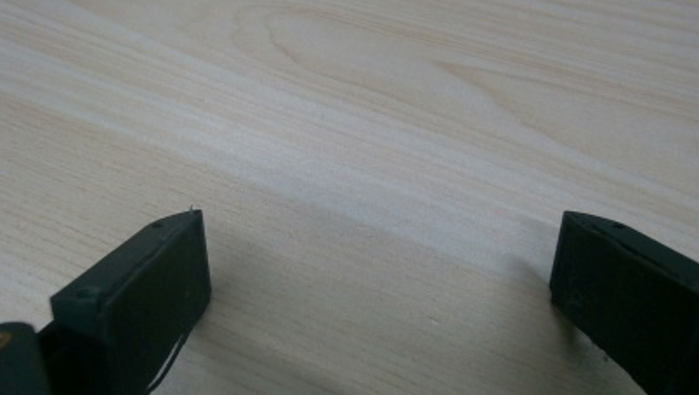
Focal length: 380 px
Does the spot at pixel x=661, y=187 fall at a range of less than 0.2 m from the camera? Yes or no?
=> Yes.
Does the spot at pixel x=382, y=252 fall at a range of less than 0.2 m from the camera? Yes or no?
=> Yes.
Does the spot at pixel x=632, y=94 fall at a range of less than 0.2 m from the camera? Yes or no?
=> Yes.
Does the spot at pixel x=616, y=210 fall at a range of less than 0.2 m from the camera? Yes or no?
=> Yes.
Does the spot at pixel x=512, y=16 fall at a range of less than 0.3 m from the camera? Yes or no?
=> Yes.
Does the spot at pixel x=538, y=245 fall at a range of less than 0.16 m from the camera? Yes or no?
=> Yes.
